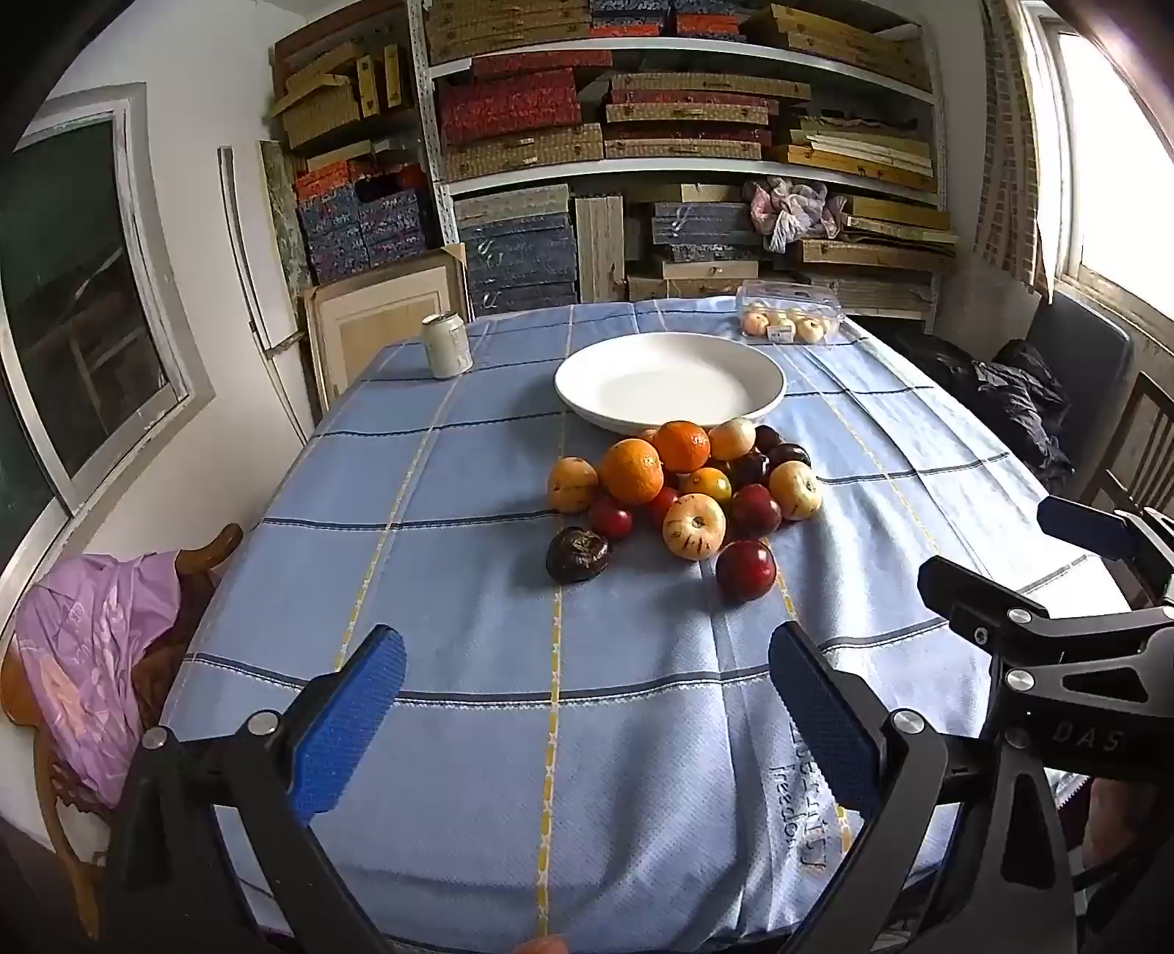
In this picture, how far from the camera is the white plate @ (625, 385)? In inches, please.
It's 20.8 inches away.

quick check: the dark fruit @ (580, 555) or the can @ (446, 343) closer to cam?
I'd say the dark fruit.

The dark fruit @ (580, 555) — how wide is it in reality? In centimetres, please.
About 4.1 centimetres, judging by the image.

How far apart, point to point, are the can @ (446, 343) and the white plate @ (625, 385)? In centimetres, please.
Approximately 26.4 centimetres.

